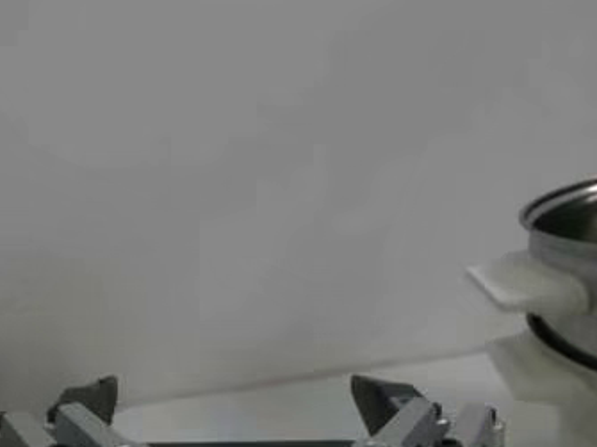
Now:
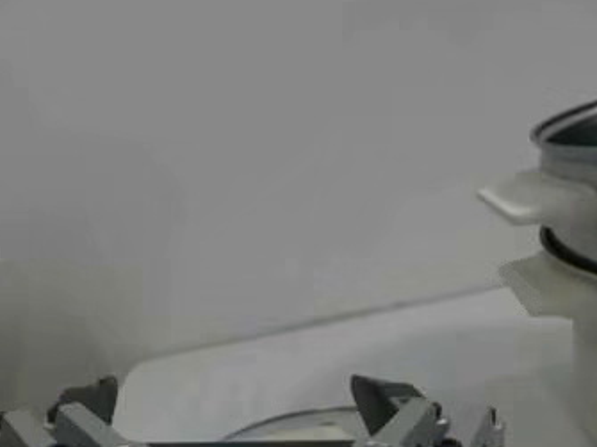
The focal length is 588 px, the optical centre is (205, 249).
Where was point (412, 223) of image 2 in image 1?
[400, 282]
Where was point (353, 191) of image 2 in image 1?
[343, 248]
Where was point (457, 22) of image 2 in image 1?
[449, 89]
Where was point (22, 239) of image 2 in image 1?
[9, 278]
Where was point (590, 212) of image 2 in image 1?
[576, 305]
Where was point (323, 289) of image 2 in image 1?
[310, 343]
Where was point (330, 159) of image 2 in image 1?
[322, 215]
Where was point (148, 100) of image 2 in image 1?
[144, 148]
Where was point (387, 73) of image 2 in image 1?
[380, 135]
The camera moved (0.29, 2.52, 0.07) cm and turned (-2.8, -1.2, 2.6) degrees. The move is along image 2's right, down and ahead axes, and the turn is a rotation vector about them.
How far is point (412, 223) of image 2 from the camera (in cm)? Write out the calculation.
In image 1: (400, 282)
Lens distortion: small
Corrected for the turn = (400, 282) rotated by (2.8, 1.2, -2.6) degrees = (414, 244)
Shift in y = 244 − 223 = 21 px
Pixels from centre = 244 − 249 = -5 px
Depth = (focal length × move down − pixels from centre × move ahead) ÷ shift = (588 × 2.52 − (-5) × 0.07) ÷ 21 = (1481.76 − (-0.35)) ÷ 21 = 1482.11 ÷ 21 = 70.6 cm
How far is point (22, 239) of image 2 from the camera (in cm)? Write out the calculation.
In image 1: (9, 278)
Lens distortion: small
Corrected for the turn = (9, 278) rotated by (2.8, 1.2, -2.6) degrees = (24, 258)
Shift in y = 258 − 239 = 19 px
Pixels from centre = 258 − 249 = 9 px
Depth = (focal length × move down − pixels from centre × move ahead) ÷ shift = (588 × 2.52 − 9 × 0.07) ÷ 19 = (1481.76 − 0.63) ÷ 19 = 1481.13 ÷ 19 = 78.0 cm
